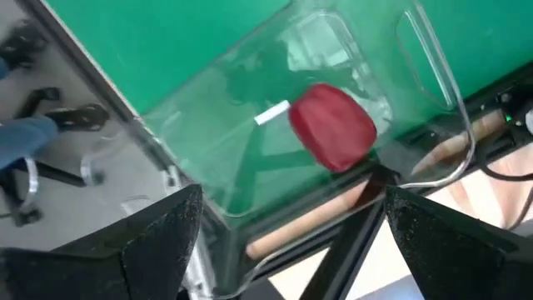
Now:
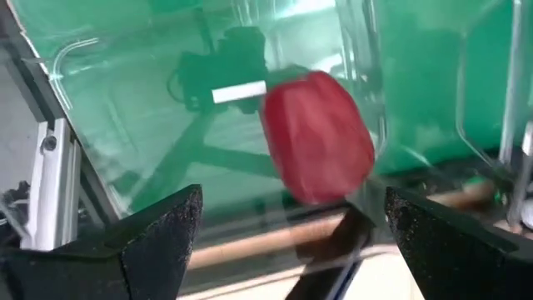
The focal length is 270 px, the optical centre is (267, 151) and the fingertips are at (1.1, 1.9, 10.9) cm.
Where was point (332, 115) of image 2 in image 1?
[334, 111]
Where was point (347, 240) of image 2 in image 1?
[374, 188]
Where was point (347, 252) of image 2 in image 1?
[375, 195]
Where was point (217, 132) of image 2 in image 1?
[268, 144]
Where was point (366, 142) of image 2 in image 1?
[366, 119]
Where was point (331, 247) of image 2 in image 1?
[367, 195]
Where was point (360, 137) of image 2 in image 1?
[359, 118]
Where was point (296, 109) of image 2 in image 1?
[309, 114]
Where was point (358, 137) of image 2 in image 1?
[358, 118]
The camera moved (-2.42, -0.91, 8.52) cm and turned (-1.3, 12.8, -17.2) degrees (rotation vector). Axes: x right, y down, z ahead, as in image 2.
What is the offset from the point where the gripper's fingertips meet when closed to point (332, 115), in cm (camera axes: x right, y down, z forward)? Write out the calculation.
Same point in image 1: (334, 111)
Lens distortion: small
With the camera's turn undone = (334, 111) rotated by (1.3, -12.8, 17.2) degrees = (283, 118)
Shift in x = 283 - 332 = -49 px
Pixels from centre = 283 - 267 = 16 px
Depth = (focal length * move right - pixels from centre * move ahead) / shift = (270 * (-2.42) - 16 * 8.52) / (-49) = (-653.4 - 136.32) / (-49) = -789.72 / (-49) = 16.1 cm
Right of the camera = (x - centre x) * depth / focal length = (332 - 267) * 16.1 / 270 = 3.9 cm
Down from the camera = (y - centre y) * depth / focal length = (115 - 151) * 16.1 / 270 = -2.1 cm
From the fingertips = (right, down, depth) - fingertips = (3.9, -2.1, 16.1) - (1.1, 1.9, 10.9) = (2.8, -4.0, 5.2) cm
Would closing now pinch that exact spot? no
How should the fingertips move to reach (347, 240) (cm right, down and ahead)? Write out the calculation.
Same point in image 1: (374, 188)
Lens distortion: small
With the camera's turn undone = (374, 188) rotated by (1.3, -12.8, 17.2) degrees = (296, 200)
Shift in x = 296 - 347 = -51 px
Pixels from centre = 296 - 267 = 29 px
Depth = (focal length * move right - pixels from centre * move ahead) / shift = (270 * (-2.42) - 29 * 8.52) / (-51) = (-653.4 - 247.08) / (-51) = -900.48 / (-51) = 17.7 cm
Right of the camera = (x - centre x) * depth / focal length = (347 - 267) * 17.7 / 270 = 5.2 cm
Down from the camera = (y - centre y) * depth / focal length = (240 - 151) * 17.7 / 270 = 5.8 cm
From the fingertips = (right, down, depth) - fingertips = (5.2, 5.8, 17.7) - (1.1, 1.9, 10.9) = (4.1, 3.9, 6.8) cm
Would closing now pinch that exact spot? no
